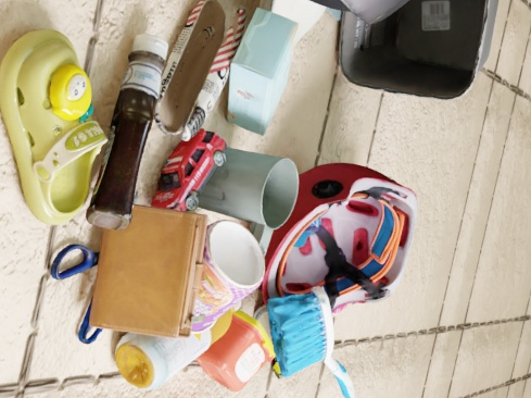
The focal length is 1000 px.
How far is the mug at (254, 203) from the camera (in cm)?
115.6
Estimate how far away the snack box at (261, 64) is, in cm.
112.7
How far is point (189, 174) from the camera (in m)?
1.08
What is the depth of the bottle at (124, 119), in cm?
98.6
